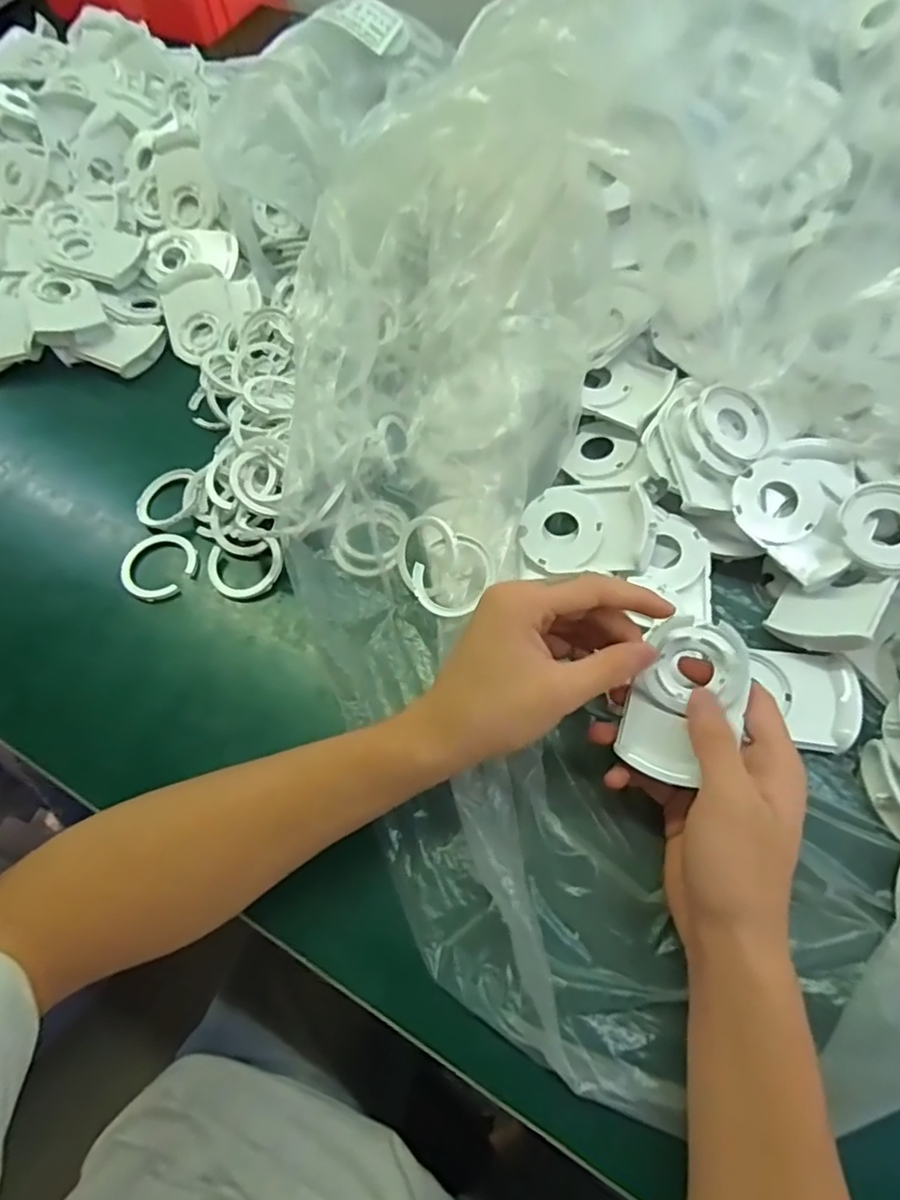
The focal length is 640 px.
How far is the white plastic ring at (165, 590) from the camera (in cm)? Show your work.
Endpoints: (120, 568), (197, 568)
Actual size: about 5.4 cm
Apparent size = 197 - 120 = 77 px
Distance from the camera = focal length * actual size / apparent size = 640 * 5.4 / 77 = 44.9 cm
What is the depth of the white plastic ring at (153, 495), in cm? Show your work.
Endpoints: (137, 499), (196, 499)
Actual size: about 4.3 cm
Apparent size = 196 - 137 = 59 px
Distance from the camera = focal length * actual size / apparent size = 640 * 4.3 / 59 = 46.6 cm
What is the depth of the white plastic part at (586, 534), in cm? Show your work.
Endpoints: (520, 528), (650, 528)
Actual size: about 8.2 cm
Apparent size = 650 - 520 = 130 px
Distance from the camera = focal length * actual size / apparent size = 640 * 8.2 / 130 = 40.4 cm
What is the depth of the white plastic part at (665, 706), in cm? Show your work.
Endpoints: (719, 621), (672, 786)
Actual size: about 8.7 cm
Apparent size = sqrt((719 - 672)^2 + (786 - 621)^2) = 172 px
Distance from the camera = focal length * actual size / apparent size = 640 * 8.7 / 172 = 32.4 cm
